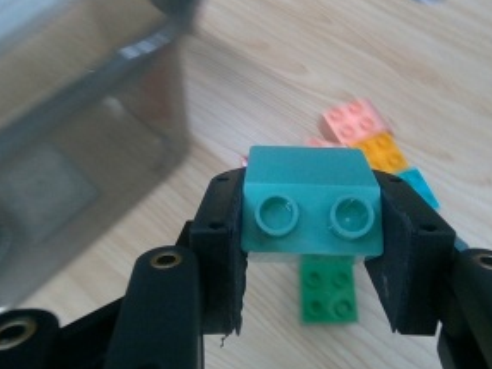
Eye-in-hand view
The teal brick located at (312,213) is at a depth of 9 centimeters.
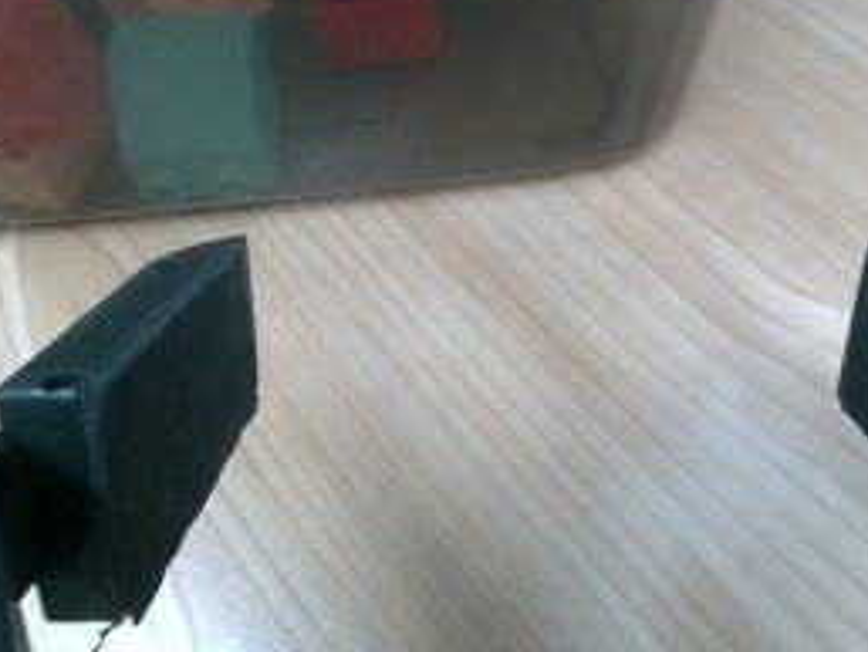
The teal block located at (190,72) is at a depth of 14 centimeters.
